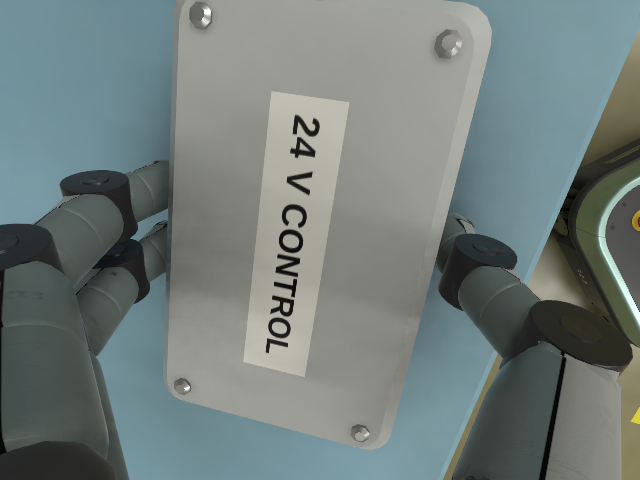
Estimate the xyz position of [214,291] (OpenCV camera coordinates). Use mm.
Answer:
(-32, 16, 106)

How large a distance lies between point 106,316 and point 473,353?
142 millimetres

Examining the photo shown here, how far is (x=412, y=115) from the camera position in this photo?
85mm

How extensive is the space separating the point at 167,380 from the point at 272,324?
4.5 centimetres

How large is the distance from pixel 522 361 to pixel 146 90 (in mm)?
166

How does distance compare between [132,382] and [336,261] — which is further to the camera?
[132,382]

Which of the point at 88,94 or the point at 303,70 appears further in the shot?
the point at 88,94

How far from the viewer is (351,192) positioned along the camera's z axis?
92 mm

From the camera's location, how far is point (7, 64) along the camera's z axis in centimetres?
15.9

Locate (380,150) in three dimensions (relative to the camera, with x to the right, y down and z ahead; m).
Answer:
(0.015, -0.022, 0.088)

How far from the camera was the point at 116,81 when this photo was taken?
0.152m

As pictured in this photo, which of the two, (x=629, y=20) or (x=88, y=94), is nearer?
(x=629, y=20)

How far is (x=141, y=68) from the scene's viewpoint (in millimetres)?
149

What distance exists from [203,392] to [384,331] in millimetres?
64

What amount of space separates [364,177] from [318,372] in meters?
0.060

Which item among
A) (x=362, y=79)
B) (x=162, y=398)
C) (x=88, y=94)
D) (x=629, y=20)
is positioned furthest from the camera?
(x=162, y=398)

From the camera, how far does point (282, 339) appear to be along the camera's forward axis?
10.6 centimetres

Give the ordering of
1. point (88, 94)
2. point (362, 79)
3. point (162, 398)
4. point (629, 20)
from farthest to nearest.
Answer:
point (162, 398) → point (88, 94) → point (629, 20) → point (362, 79)

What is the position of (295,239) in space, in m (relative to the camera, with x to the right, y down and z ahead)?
(-0.007, 0.000, 0.097)

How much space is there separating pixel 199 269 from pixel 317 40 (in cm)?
7.0

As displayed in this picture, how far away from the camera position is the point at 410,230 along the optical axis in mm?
92

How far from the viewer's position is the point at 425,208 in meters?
0.089

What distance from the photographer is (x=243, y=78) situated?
0.089 meters
